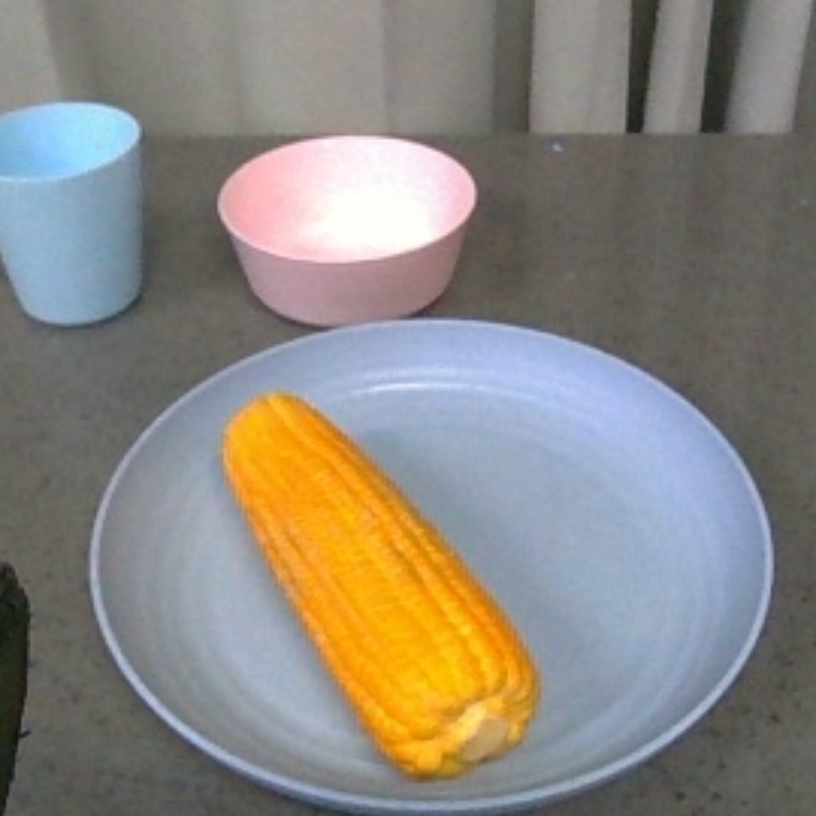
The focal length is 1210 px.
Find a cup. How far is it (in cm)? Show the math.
Location: (95, 234)
Opposite edges: (51, 104), (51, 324)
Size in the image = 324 − 104 = 220 px
True size ≈ 10.5 cm
Distance = focal length × true size ÷ size in the image = 1210 × 10.5 ÷ 220 = 57.8 cm
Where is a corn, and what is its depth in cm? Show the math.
Location: (415, 642)
Opposite edges: (303, 624), (439, 538)
Size in the image = √((439 − 303)² + (624 − 538)²) = 161 px
True size ≈ 4.8 cm
Distance = focal length × true size ÷ size in the image = 1210 × 4.8 ÷ 161 = 36.1 cm
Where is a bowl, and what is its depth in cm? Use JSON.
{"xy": [349, 225], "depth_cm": 61.4}
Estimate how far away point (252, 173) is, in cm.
59.0
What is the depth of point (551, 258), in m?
0.605
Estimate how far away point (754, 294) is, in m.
0.577
